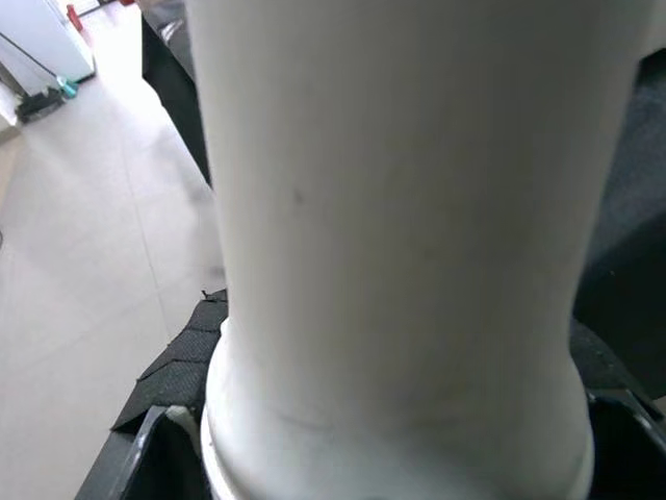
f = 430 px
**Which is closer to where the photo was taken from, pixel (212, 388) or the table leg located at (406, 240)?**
table leg located at (406, 240)

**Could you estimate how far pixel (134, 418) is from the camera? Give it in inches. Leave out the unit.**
2.4

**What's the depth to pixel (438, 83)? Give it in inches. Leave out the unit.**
1.6

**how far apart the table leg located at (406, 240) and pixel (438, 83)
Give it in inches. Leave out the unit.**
0.6

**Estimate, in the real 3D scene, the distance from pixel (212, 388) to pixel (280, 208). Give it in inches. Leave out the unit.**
1.4

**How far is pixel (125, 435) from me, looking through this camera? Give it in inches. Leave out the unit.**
2.4

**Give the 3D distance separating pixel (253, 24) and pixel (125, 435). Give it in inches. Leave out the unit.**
2.6

